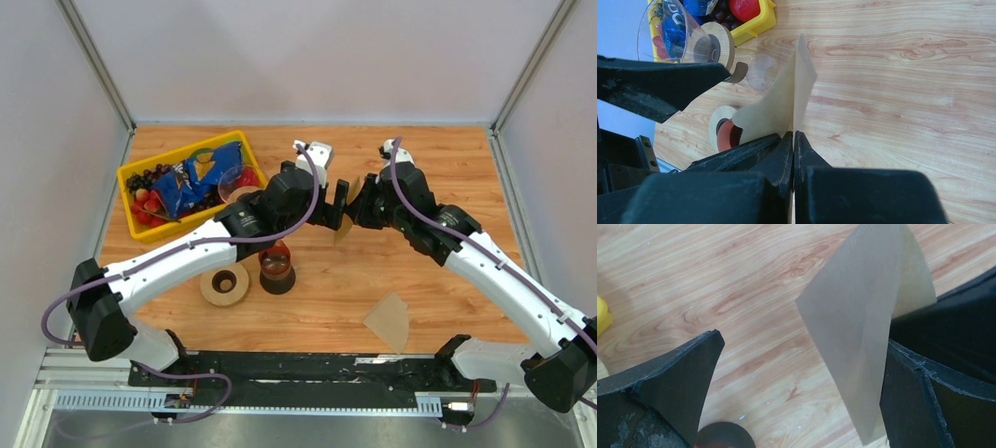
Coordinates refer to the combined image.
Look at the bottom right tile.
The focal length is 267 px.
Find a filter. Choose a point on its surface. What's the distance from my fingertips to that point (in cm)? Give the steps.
Where the fingertips would meet: at (792, 337), depth ≈ 14.9 cm
Filter: at (864, 311), depth ≈ 14.2 cm
Forward = object depth - fingertip depth = 14.2 - 14.9 = -0.7 cm
Right of the fingertips ≈ 3.8 cm
Down from the fingertips ≈ -1.5 cm
Straight-line distance = √(forward² + right² + down²) = √((-0.7)² + 3.8² + (-1.5)²) = 4.1 cm
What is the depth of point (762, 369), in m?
0.373
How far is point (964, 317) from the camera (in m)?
0.112
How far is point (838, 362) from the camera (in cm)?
15.7
